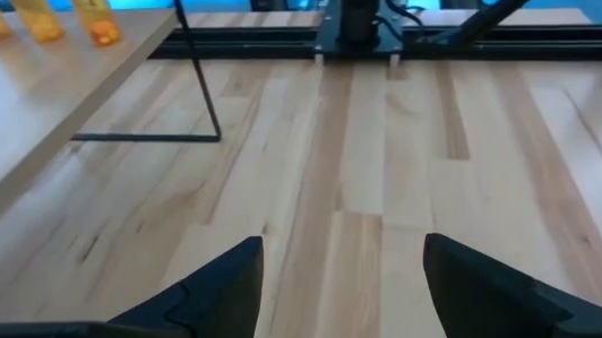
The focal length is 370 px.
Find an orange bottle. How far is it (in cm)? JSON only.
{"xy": [95, 15], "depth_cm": 26.6}
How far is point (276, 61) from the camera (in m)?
0.565
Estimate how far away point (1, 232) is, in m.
0.354
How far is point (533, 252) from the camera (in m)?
0.296
